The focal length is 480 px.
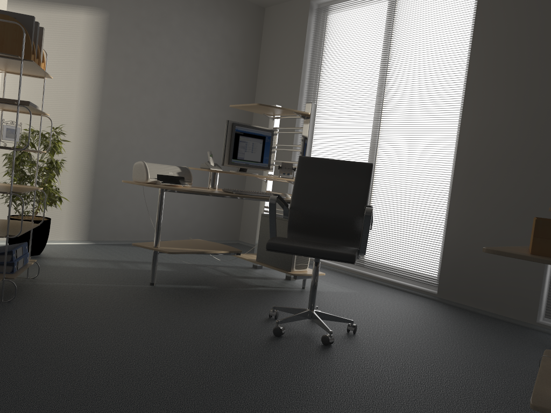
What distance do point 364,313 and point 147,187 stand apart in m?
2.91

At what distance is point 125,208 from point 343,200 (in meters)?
2.92

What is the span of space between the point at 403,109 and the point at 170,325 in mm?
3040

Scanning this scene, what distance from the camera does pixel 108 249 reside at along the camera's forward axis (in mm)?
4683

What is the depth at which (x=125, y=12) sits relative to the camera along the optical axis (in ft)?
15.9

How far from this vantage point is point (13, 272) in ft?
9.30

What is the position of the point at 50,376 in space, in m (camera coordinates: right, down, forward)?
(-0.89, 0.67, 1.88)

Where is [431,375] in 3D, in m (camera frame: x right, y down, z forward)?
(0.77, 0.84, 2.36)

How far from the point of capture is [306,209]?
3.02 m

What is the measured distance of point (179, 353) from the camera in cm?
227

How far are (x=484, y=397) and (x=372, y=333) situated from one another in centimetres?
84

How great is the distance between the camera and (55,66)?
446 cm

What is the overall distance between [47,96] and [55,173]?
0.83 meters

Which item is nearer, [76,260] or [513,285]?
[513,285]

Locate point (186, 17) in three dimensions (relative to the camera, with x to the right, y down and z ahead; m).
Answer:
(-0.99, -2.10, 5.29)

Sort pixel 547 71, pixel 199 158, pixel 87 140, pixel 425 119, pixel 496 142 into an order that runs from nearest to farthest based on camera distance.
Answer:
pixel 547 71
pixel 496 142
pixel 425 119
pixel 87 140
pixel 199 158

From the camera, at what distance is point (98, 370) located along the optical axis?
1.99 meters

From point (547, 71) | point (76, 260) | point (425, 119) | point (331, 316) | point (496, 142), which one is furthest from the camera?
point (425, 119)

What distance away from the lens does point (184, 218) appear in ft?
18.3

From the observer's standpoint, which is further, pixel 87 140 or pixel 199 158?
pixel 199 158

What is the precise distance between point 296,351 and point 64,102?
11.3 feet

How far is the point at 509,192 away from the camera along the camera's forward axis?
3.69 m

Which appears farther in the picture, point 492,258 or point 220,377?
point 492,258
